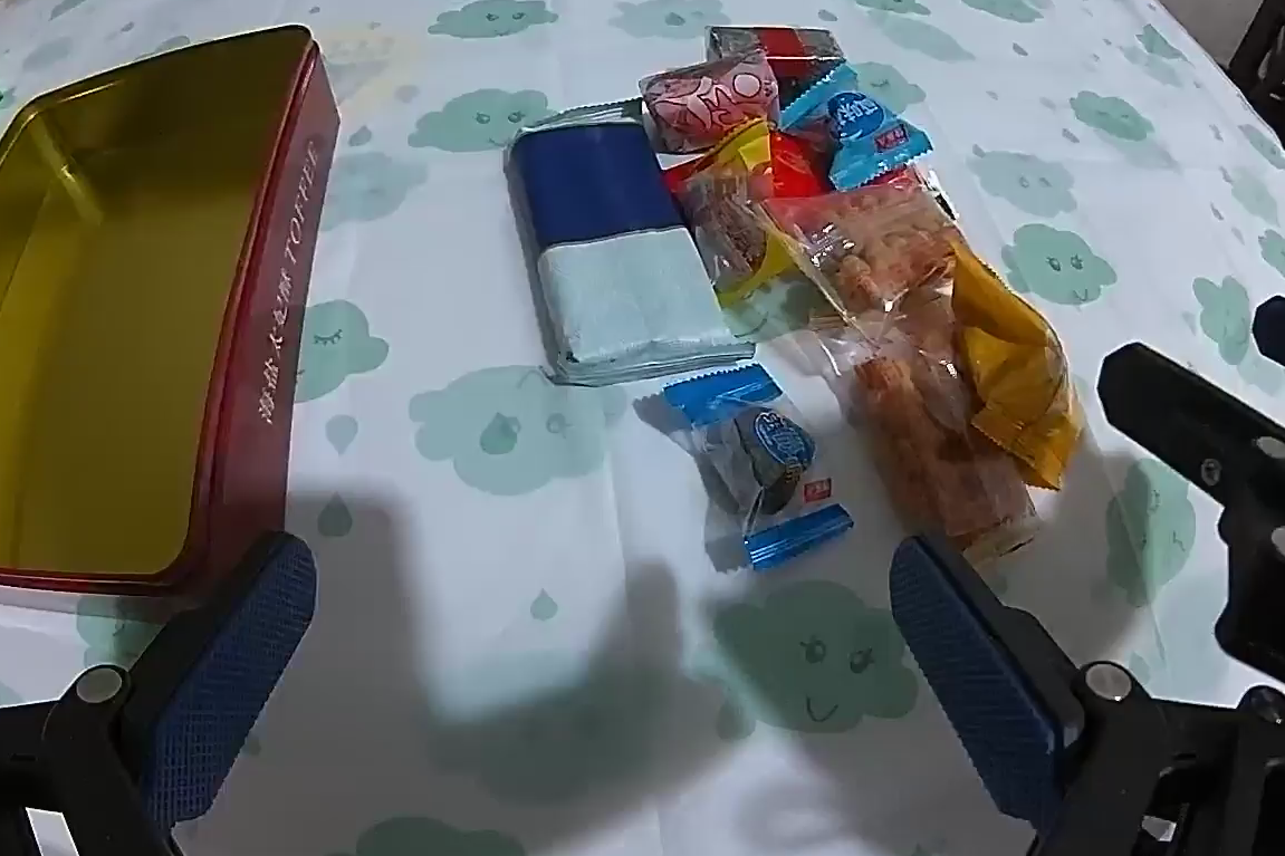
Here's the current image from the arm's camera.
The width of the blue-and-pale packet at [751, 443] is 3.0 centimetres.
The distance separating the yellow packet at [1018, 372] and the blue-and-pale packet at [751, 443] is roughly 8.6 centimetres.
